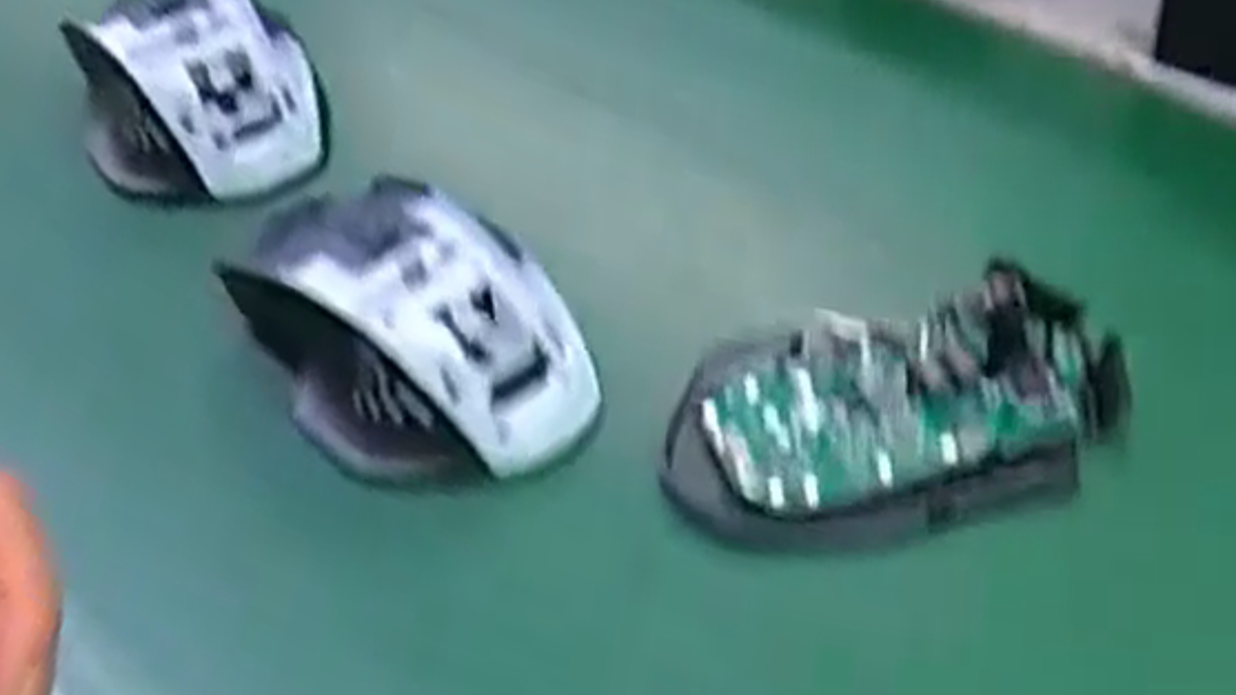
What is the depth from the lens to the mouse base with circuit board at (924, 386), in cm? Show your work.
Edges: (660, 484), (1126, 353)
True size across the view ≈ 12.1 cm
Size in pixels = √((1126 − 660)² + (484 − 353)²) = 484 px
Focal length ≈ 1680 px
Depth = focal length × true size ÷ size in pixels = 1680 × 12.1 ÷ 484 = 42.0 cm
